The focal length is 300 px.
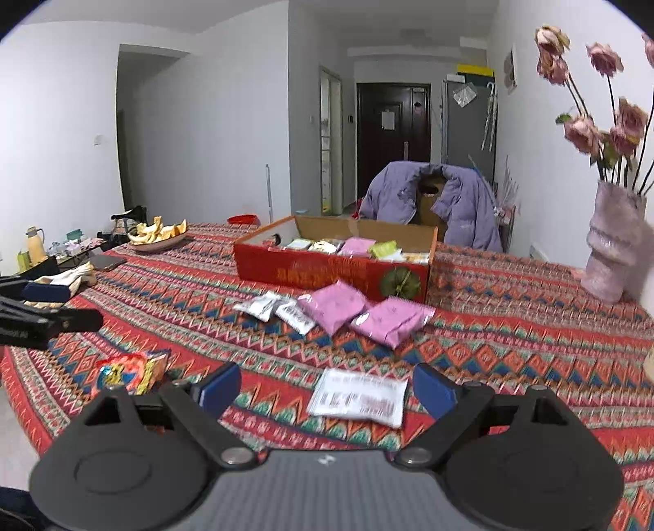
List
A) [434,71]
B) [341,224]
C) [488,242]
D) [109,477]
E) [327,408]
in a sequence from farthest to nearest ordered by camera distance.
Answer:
[434,71] > [488,242] > [341,224] > [327,408] > [109,477]

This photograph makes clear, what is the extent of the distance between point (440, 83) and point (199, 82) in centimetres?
335.5

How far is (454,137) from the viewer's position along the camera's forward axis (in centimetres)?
249.3

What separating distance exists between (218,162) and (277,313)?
10.525 feet

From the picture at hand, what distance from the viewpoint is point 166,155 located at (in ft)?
10.415

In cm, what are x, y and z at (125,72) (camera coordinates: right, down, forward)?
(-297.9, -326.4, 276.6)

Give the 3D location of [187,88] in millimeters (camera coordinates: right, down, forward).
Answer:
(-1669, -2431, 2674)

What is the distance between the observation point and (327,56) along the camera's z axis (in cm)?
297.8

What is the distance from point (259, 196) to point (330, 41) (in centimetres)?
238.1

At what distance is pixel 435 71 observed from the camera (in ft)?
11.265

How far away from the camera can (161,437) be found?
5.6cm

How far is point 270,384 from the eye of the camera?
11.57 inches

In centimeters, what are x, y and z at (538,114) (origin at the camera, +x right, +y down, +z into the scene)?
(109.9, -94.8, 109.7)

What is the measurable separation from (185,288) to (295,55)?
3038 mm

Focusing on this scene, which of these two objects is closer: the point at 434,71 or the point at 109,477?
the point at 109,477

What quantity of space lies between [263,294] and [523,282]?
1.589ft

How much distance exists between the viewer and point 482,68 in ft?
7.025

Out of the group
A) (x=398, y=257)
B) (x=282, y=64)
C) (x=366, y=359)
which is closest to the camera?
(x=366, y=359)

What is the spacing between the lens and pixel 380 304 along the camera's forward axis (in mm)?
400

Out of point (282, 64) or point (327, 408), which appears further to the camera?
point (282, 64)

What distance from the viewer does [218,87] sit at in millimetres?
2573

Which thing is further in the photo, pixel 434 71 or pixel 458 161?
pixel 434 71
